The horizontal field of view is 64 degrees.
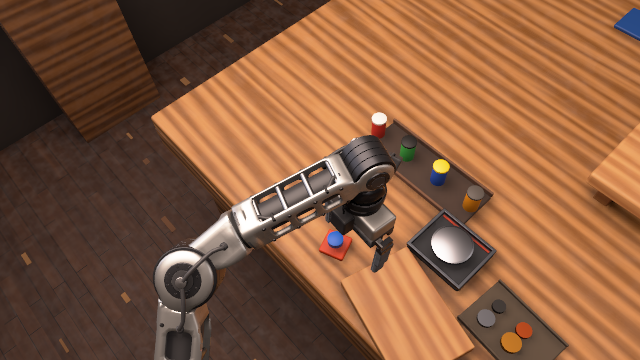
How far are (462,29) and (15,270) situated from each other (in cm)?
190.1

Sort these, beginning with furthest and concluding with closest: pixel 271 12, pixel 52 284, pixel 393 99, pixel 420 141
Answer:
pixel 271 12
pixel 52 284
pixel 393 99
pixel 420 141

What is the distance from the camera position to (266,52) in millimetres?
1517

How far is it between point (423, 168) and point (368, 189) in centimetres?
61.1

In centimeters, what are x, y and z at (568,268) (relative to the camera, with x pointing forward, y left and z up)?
(111.7, -54.7, -19.5)

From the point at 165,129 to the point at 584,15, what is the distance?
1.285m

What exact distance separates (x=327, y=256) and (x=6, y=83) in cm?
179.4

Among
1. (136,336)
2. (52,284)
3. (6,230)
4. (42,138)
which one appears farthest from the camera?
(42,138)

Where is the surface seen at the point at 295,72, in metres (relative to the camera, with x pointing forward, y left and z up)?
(1.468, 0.071, 0.311)

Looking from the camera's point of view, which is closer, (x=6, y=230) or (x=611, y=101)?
(x=611, y=101)

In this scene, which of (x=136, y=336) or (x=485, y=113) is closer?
(x=485, y=113)

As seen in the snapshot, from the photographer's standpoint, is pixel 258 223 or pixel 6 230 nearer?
pixel 258 223

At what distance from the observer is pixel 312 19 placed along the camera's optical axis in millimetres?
1586

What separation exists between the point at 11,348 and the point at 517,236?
1797 mm

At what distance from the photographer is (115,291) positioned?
1.961 m

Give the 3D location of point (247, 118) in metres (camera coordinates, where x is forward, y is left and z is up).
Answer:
(1.384, 0.198, 0.168)

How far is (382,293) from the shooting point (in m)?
1.074

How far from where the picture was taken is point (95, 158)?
230.6cm

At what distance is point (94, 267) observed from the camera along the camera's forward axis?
79.47 inches

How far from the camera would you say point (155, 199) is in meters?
2.175

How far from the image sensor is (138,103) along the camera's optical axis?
2.416 metres

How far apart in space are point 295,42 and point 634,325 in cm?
112.7

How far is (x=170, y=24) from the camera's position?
2571 mm
